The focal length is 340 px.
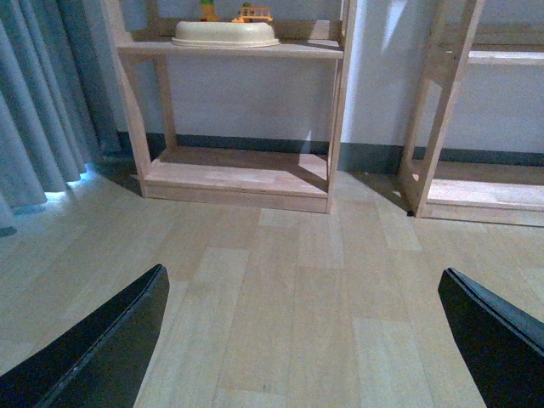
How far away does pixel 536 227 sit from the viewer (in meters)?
1.024

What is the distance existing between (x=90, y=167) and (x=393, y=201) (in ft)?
3.753

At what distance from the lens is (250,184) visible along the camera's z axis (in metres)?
1.081

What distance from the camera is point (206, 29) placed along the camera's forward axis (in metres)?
0.874

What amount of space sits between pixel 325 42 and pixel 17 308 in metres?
1.065

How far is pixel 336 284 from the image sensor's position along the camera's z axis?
2.671 feet

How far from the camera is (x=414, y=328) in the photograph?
0.701m

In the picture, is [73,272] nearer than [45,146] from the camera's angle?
Yes

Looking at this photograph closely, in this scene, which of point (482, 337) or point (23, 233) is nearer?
point (482, 337)

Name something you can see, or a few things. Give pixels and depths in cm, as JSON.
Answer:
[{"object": "grey curtain", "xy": [42, 101], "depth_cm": 102.0}]

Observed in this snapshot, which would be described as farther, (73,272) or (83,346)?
(73,272)

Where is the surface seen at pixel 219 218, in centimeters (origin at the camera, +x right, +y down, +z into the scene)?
(-15.8, 2.8, 103.7)

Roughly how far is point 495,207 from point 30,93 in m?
1.434

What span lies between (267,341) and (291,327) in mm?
61

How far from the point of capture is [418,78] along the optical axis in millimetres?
1126

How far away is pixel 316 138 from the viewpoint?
1.275m

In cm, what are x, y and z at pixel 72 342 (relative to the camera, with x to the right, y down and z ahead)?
(-4.0, 2.7, 6.8)

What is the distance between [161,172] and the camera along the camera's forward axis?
114.0 cm
